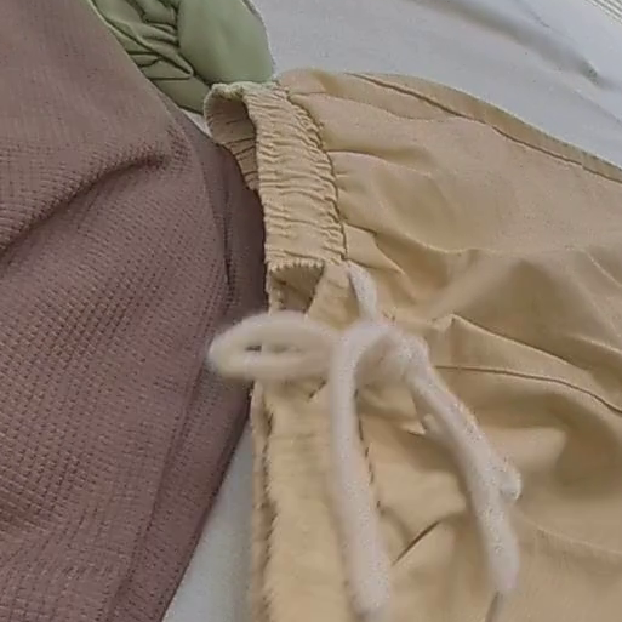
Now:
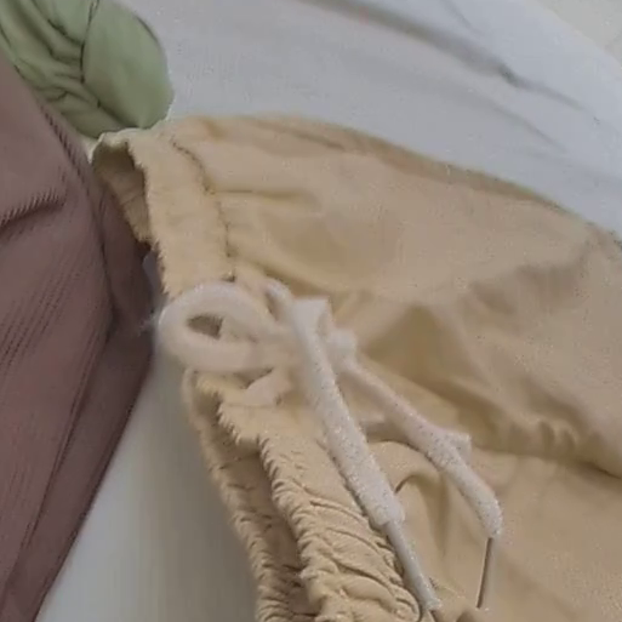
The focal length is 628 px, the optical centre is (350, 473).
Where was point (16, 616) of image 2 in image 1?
out of view
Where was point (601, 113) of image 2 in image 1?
out of view
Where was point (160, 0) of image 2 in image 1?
out of view
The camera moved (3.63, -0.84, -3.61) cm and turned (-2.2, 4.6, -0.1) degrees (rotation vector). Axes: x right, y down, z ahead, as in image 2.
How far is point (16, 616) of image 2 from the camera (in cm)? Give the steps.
In image 1: out of view, so can't triangulate
Depth ≈ 17.5 cm
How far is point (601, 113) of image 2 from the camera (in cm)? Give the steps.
In image 1: out of view, so can't triangulate
Depth ≈ 77.6 cm
